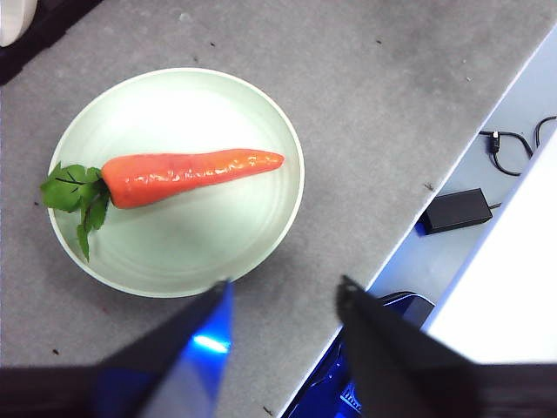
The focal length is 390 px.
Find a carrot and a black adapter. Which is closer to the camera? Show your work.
Carrot: at (140, 178), depth ≈ 29.4 cm
Black adapter: at (461, 209), depth ≈ 114.2 cm
Depths: 29.4 < 114.2
Closer: carrot
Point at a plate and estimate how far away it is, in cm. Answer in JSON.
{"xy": [167, 248], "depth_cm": 31.6}
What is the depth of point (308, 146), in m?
0.357
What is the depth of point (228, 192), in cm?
33.4
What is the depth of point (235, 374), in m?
0.286
